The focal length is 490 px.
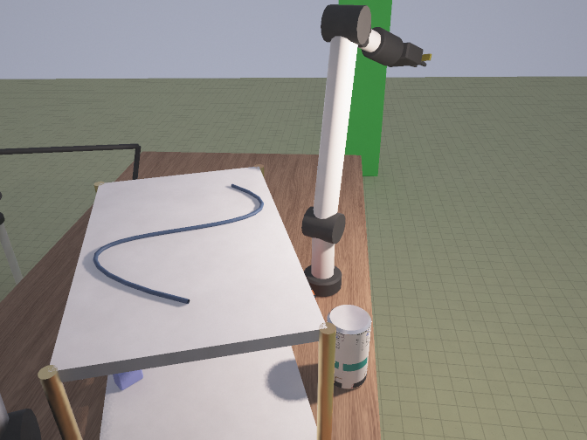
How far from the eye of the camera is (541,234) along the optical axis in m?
2.350

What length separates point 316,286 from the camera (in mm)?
958

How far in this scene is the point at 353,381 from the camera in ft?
2.503

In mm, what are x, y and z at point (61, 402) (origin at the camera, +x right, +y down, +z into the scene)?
(-250, 197, 512)

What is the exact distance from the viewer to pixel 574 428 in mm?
1442

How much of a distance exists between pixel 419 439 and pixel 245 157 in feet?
3.255

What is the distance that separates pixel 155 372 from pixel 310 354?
261 mm

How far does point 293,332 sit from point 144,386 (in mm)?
339

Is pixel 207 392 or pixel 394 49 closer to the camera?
pixel 207 392

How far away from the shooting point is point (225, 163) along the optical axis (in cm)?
155.7

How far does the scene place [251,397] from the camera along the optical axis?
2.418ft

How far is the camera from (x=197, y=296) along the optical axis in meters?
0.606

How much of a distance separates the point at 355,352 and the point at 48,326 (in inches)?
22.83

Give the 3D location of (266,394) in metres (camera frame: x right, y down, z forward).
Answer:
(-0.041, 0.266, 0.743)

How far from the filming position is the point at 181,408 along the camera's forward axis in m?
0.719

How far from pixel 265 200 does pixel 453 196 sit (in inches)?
81.63

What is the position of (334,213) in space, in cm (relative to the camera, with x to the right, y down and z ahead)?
(7.4, -1.2, 90.5)

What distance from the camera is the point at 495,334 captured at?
1.771m

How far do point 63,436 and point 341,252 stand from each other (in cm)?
70.0
